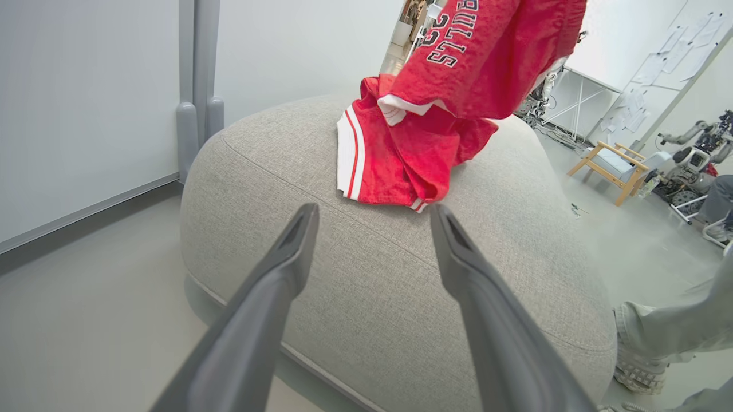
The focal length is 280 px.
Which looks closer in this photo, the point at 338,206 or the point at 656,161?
the point at 338,206

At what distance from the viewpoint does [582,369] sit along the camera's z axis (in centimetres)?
25.5

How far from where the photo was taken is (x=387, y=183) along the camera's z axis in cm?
28.5

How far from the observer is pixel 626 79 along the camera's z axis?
2.85 metres

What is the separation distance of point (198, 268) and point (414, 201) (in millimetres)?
310

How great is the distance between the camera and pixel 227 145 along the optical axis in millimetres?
329

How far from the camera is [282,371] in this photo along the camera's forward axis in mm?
437

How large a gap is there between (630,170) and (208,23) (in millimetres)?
2939

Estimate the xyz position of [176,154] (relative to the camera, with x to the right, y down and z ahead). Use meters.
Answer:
(-0.406, -0.089, 0.586)

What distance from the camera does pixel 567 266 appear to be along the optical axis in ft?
1.02

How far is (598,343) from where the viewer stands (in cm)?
26.5

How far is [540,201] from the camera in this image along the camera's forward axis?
0.42 m

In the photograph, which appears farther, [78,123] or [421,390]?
[78,123]

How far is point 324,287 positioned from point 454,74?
0.24m

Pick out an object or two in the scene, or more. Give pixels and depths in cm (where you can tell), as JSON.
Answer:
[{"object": "number", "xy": [440, 24]}, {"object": "hanging red garment", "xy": [492, 57], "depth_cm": 26.1}]

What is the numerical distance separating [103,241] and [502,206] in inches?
26.91

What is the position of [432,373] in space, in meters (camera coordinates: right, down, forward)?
(0.065, 0.179, 0.279)

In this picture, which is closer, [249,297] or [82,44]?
[249,297]
